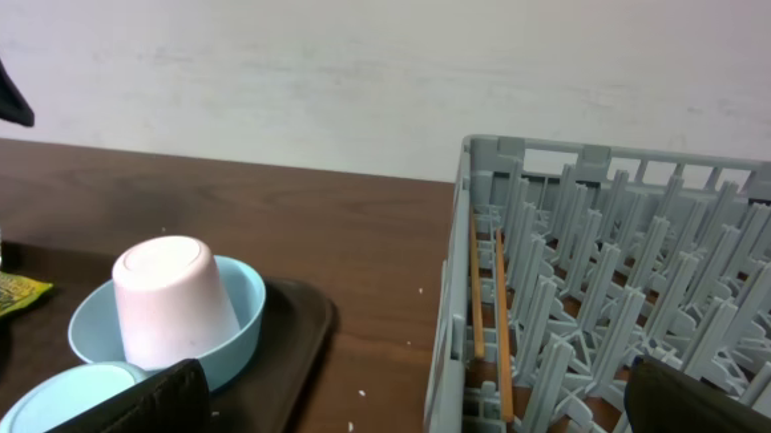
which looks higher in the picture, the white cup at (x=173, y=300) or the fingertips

the white cup at (x=173, y=300)

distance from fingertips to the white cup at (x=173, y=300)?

roughly 20.5 centimetres

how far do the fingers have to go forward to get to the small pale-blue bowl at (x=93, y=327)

roughly 15.4 centimetres

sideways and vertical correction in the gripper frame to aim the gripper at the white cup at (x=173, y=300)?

left by 13.6 centimetres; down by 6.6 centimetres

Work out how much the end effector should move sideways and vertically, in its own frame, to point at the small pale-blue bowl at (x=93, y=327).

left by 20.4 centimetres; down by 9.7 centimetres

